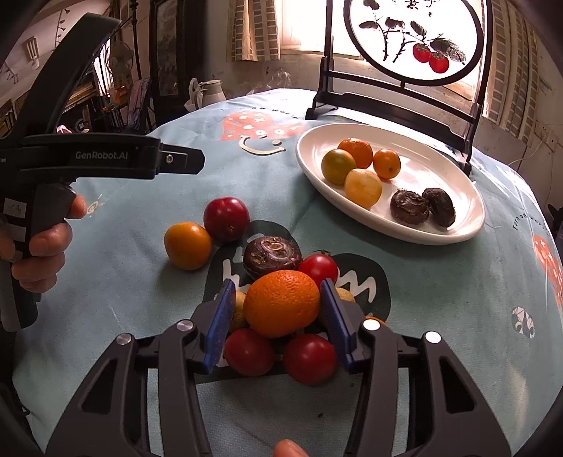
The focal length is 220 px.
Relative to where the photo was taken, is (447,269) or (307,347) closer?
(307,347)

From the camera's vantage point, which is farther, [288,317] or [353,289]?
[353,289]

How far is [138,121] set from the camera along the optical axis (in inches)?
54.14

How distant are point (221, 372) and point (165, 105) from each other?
6.125 feet

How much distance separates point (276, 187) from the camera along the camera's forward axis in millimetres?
235

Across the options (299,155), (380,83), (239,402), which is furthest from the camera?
(380,83)

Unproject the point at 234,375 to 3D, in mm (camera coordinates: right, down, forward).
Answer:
(-28, 91, 111)

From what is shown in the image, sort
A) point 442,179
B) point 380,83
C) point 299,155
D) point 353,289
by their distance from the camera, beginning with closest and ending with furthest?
point 353,289 < point 299,155 < point 442,179 < point 380,83

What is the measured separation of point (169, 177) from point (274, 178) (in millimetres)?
139

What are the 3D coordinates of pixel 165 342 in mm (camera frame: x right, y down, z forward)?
(-41, 41, 63)

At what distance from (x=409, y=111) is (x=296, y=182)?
33.6cm

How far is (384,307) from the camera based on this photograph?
13.8 cm

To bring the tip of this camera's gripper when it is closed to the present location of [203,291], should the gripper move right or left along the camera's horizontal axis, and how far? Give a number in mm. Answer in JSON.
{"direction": "left", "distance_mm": 58}

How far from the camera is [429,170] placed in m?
0.270

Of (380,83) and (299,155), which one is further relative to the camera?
(380,83)

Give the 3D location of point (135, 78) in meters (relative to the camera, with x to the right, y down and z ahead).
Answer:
(-1.393, -1.470, 1.359)

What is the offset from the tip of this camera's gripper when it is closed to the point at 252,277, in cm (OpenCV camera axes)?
(-2.0, -0.3, 1.9)

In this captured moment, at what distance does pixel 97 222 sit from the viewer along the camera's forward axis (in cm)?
20.2

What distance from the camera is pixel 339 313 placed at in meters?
0.086

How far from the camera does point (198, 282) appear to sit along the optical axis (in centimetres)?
15.7

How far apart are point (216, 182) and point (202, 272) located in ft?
0.396

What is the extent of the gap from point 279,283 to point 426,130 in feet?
1.481

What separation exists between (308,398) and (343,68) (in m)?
1.190

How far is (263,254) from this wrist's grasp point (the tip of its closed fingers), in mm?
30

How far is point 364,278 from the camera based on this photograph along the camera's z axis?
15.5cm

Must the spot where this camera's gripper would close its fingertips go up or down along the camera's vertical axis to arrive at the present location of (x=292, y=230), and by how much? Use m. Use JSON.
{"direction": "up", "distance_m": 0.035}

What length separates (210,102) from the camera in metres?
0.856
